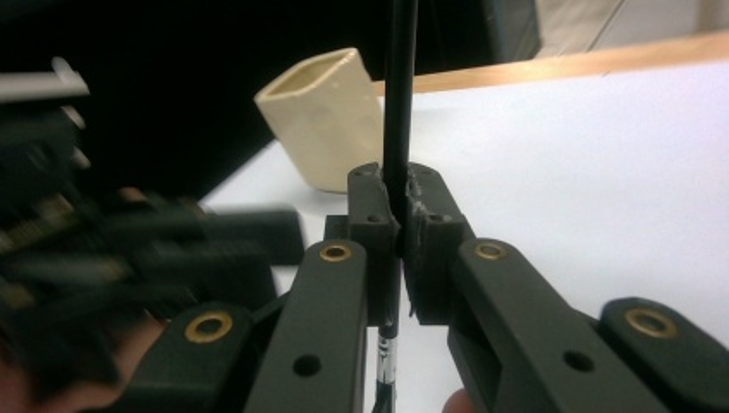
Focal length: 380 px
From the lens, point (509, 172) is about 28.8 cm away.
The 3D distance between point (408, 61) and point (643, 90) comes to 30.3 cm.
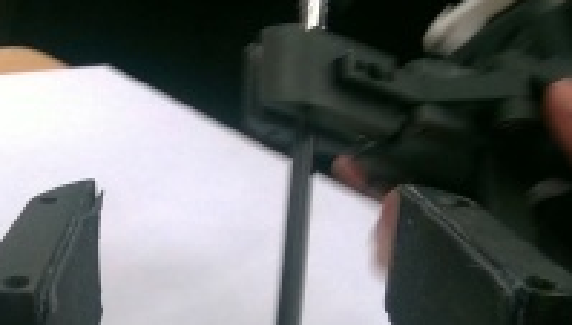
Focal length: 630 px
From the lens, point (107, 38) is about 135.6 cm away.
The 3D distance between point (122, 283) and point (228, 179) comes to 17.6 cm.
